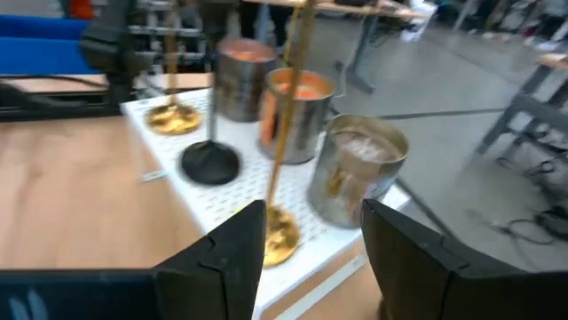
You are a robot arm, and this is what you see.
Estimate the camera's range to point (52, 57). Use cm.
177.2 cm

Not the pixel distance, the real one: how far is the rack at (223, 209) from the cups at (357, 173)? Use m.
0.129 m

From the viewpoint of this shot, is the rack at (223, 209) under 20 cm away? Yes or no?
No

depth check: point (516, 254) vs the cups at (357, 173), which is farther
Point (516, 254)

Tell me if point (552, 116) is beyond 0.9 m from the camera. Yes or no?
Yes

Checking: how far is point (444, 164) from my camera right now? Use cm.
221.7 cm

